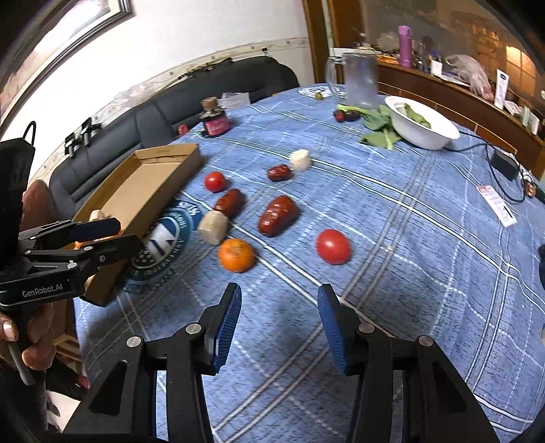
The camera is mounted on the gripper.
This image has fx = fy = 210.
Operator: Hey, how wide's the red tomato at pixel x=333, y=248?
Robot: 3 centimetres wide.
Operator: Please identify which of the white bowl at pixel x=443, y=131 and the red tomato at pixel x=333, y=248 is nearest the camera.
Robot: The red tomato, by the look of it.
Operator: What's the depth of the cardboard tray at pixel x=140, y=186 in this frame?
Robot: Close to 33 centimetres.
